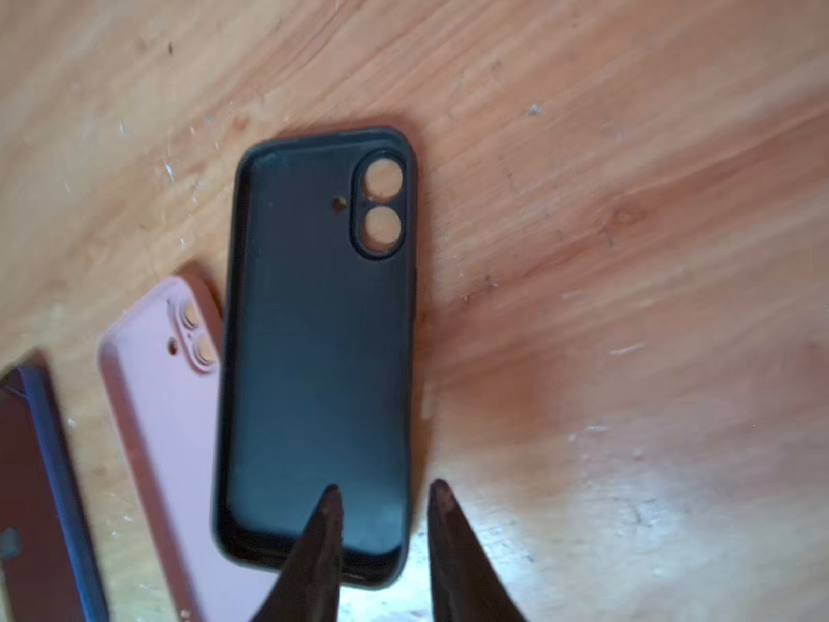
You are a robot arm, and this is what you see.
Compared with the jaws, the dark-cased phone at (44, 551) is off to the left.
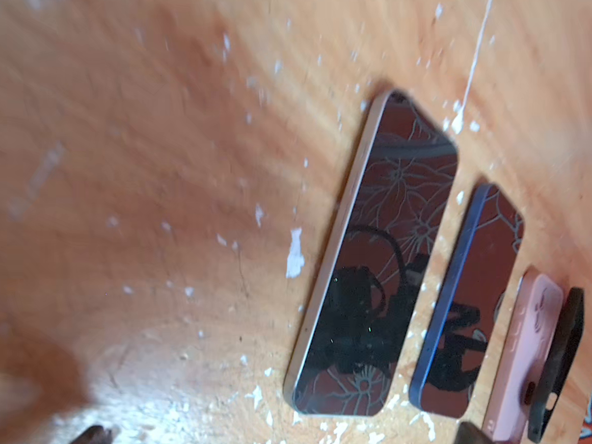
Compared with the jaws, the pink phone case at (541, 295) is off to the right.
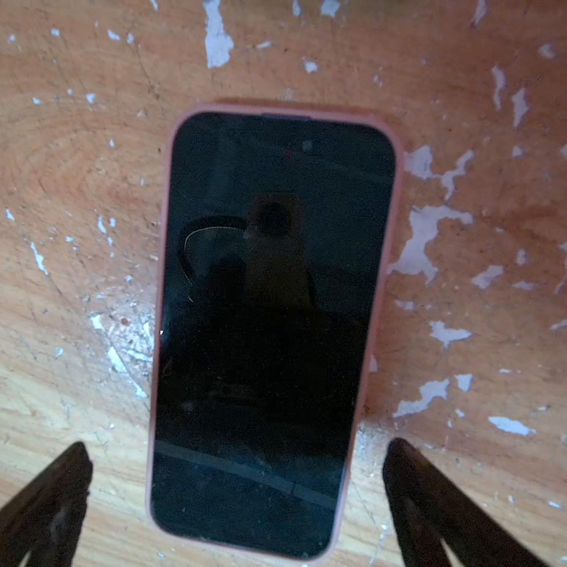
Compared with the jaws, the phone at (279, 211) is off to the right.
